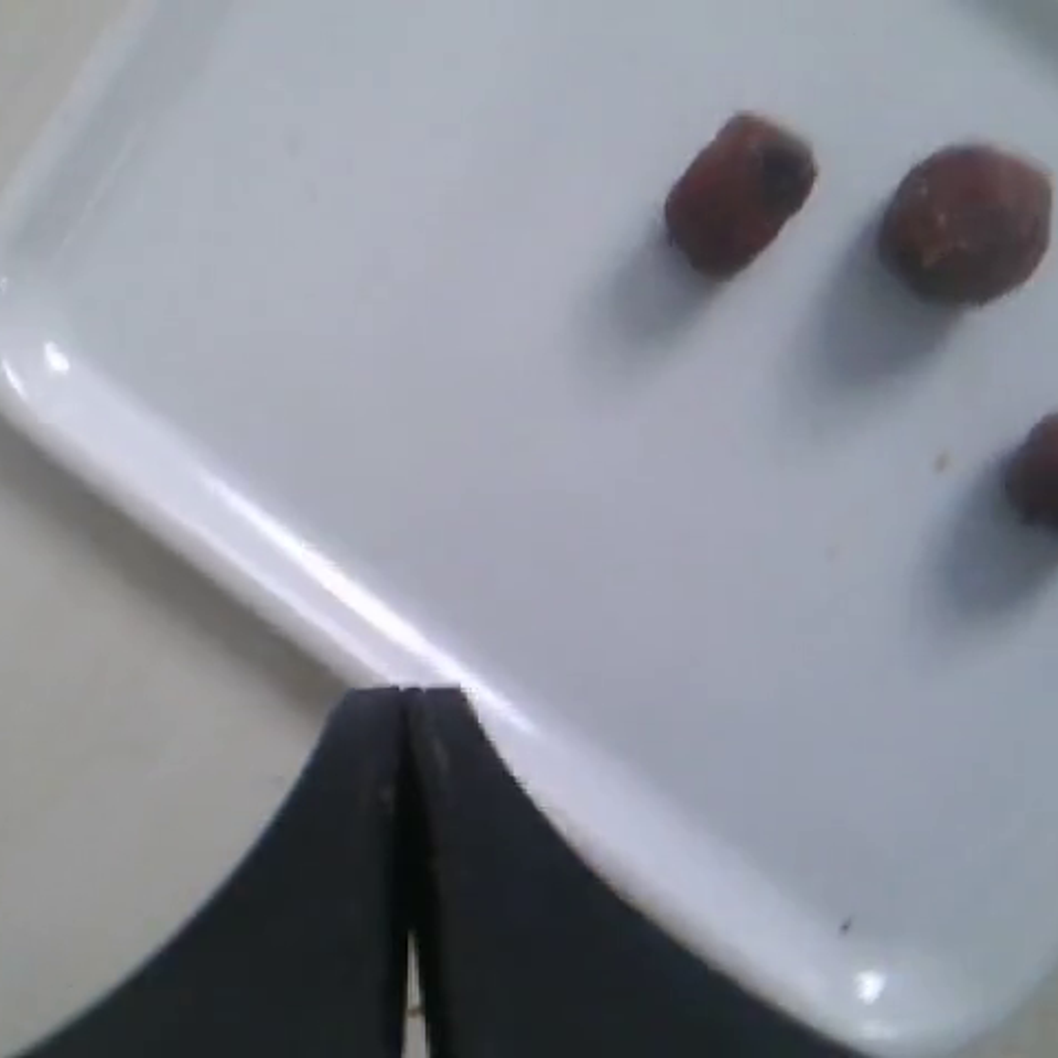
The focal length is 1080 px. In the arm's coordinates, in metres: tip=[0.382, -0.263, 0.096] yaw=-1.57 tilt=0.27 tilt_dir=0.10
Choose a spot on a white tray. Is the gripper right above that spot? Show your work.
White tray: pixel (329, 287)
Spot straight below the gripper: (407, 584)
Error right in the picture ≈ -0.017 m
Error up in the picture ≈ 0.062 m
Picture right, in the arm's axes = (cos(yaw), sin(yaw)) = (cos(-1.57), sin(-1.57)) = (0.001, -1.000)
Picture up, in the arm's axes = (-sin(yaw), cos(yaw)) = (1.000, 0.001)
Move = error right × picture right + error up × picture up = -0.017 × (0.001, -1.000) + 0.062 × (1.000, 0.001) = (0.062, 0.017) m
New position = tip + move = (0.382, -0.263) + (0.062, 0.017) = (0.444, -0.246) m
Distance to move = √(0.062² + 0.017²) = 0.064 m
Lined up (within 0.02 m)? 0.064 ≥ 0.02, so no
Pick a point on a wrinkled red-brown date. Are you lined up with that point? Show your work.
Wrinkled red-brown date: pixel (750, 181)
Spot straight below the gripper: (407, 584)
Error right in the picture ≈ 0.061 m
Error up in the picture ≈ 0.079 m
Picture right, in the arm's axes = (cos(yaw), sin(yaw)) = (cos(-1.57), sin(-1.57)) = (0.001, -1.000)
Picture up, in the arm's axes = (-sin(yaw), cos(yaw)) = (1.000, 0.001)
Move = error right × picture right + error up × picture up = 0.061 × (0.001, -1.000) + 0.079 × (1.000, 0.001) = (0.079, -0.061) m
New position = tip + move = (0.382, -0.263) + (0.079, -0.061) = (0.461, -0.324) m
Distance to move = √(0.079² + (-0.061)²) = 0.100 m
Lined up (within 0.02 m)? 0.100 ≥ 0.02, so no
